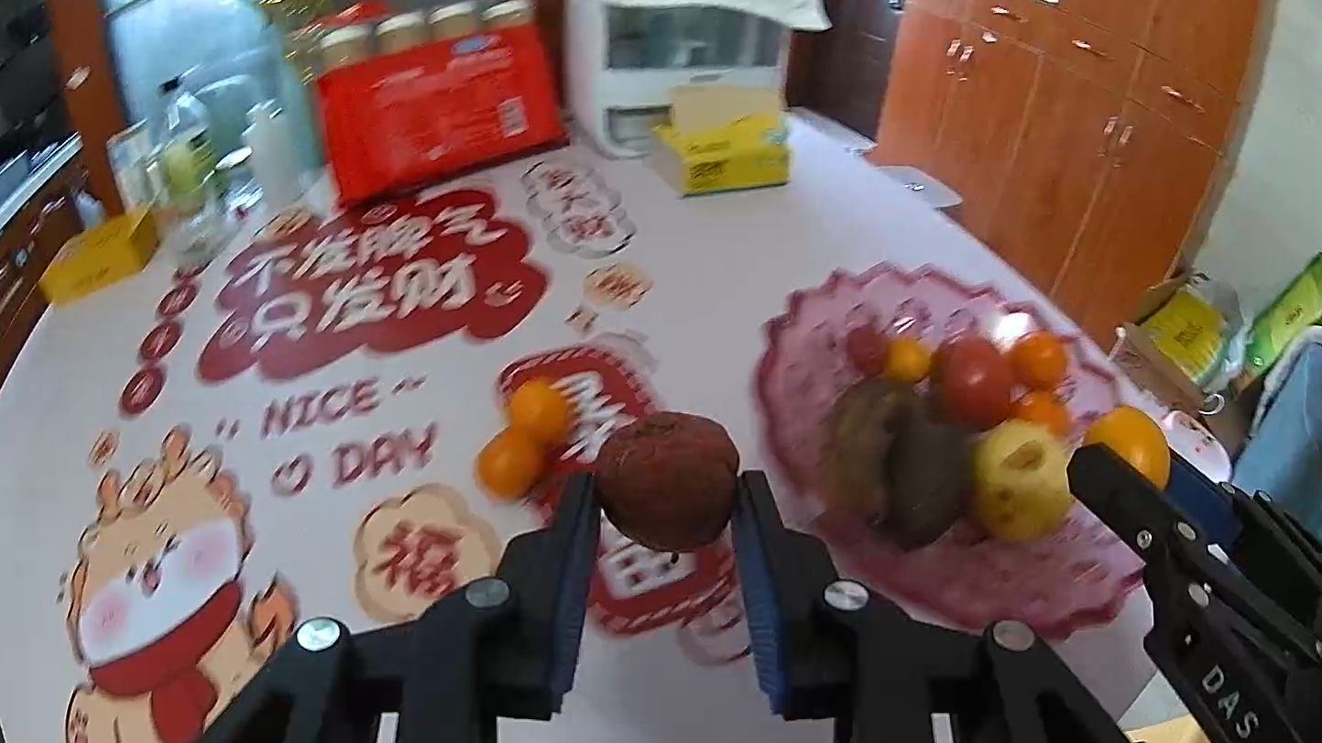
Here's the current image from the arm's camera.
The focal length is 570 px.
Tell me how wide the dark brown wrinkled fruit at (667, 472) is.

2.9 cm.

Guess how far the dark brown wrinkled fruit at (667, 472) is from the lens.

10.8 cm.

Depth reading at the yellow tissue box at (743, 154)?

57.1 cm.

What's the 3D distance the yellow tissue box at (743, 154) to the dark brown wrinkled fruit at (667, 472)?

52.5 cm.

